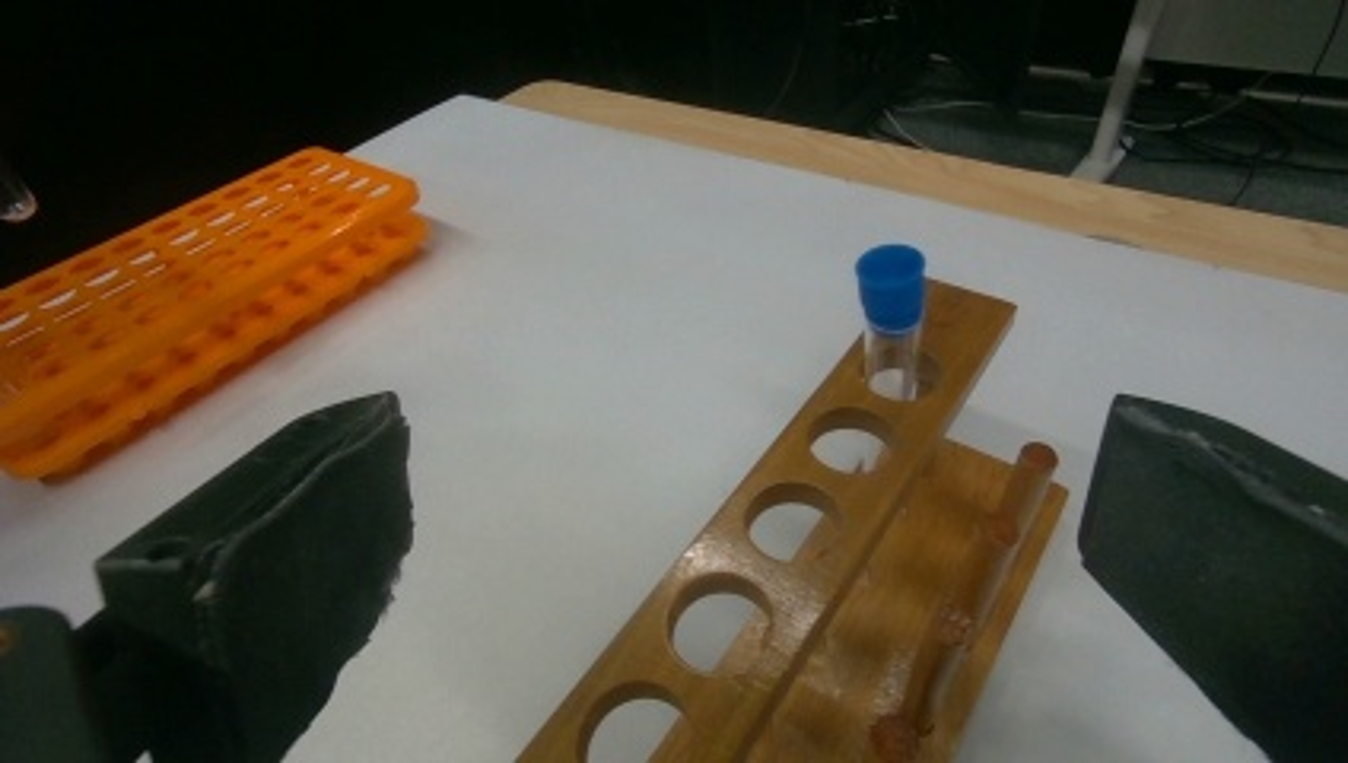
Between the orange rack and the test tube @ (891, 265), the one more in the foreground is the test tube.
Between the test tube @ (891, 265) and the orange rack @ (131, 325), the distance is 0.36 m.
